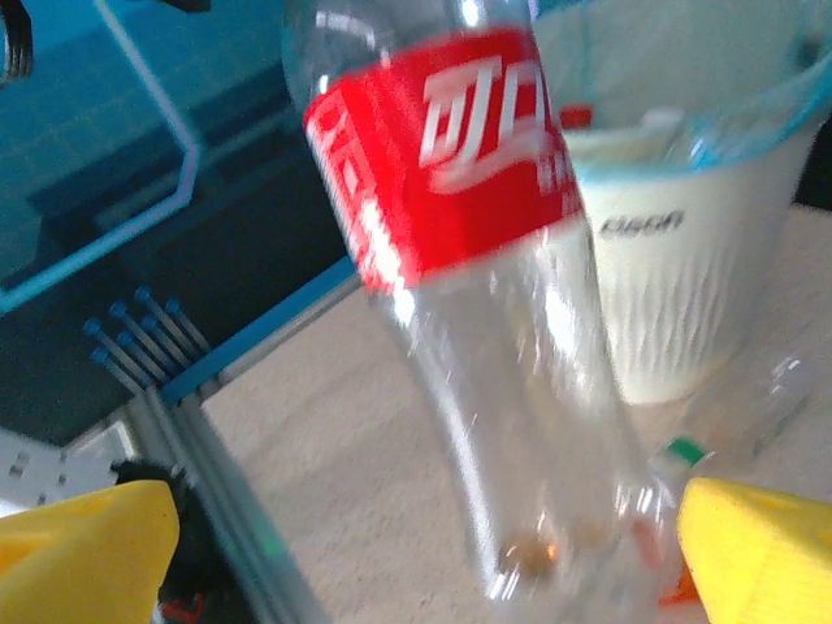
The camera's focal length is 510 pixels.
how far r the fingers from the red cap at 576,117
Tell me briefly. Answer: Distance from the claw tips to the red cap at 576,117 is estimated at 43.0 cm.
